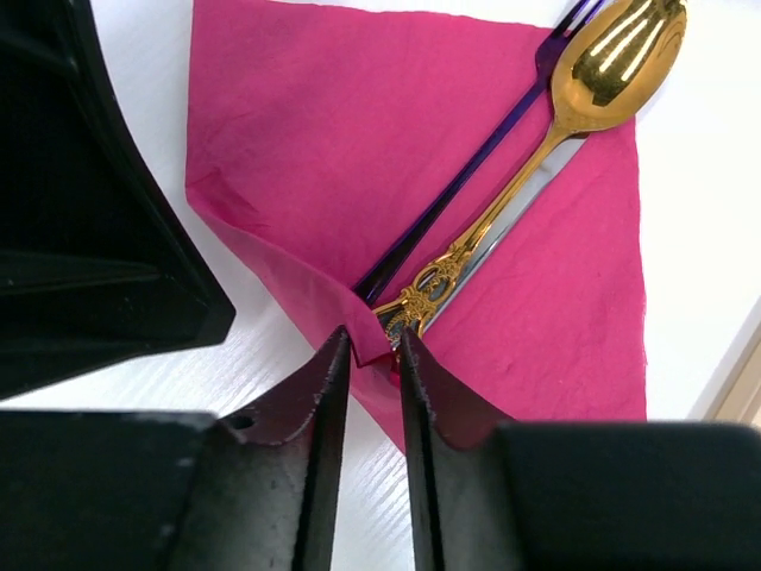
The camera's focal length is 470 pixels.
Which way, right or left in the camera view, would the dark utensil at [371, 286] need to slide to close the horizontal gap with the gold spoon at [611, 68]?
Right

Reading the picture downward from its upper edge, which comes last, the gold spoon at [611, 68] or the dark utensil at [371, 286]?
The dark utensil

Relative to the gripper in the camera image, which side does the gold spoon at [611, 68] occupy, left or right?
Right

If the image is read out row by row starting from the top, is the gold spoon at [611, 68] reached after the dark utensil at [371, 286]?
No

